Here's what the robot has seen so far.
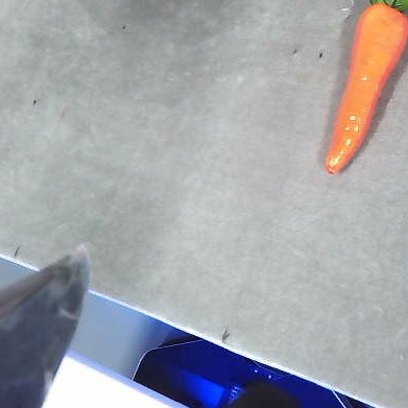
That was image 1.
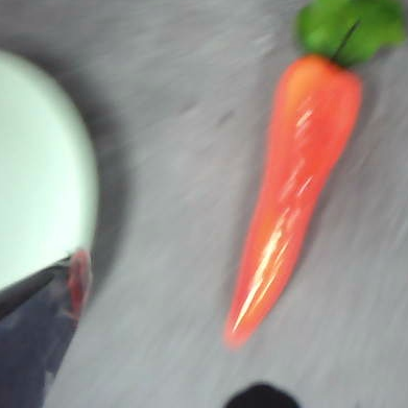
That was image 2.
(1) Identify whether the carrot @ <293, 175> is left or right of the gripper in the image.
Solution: right
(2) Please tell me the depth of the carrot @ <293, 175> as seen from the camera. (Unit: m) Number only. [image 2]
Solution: 0.225
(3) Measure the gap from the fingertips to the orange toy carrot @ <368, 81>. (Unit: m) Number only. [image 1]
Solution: 0.264
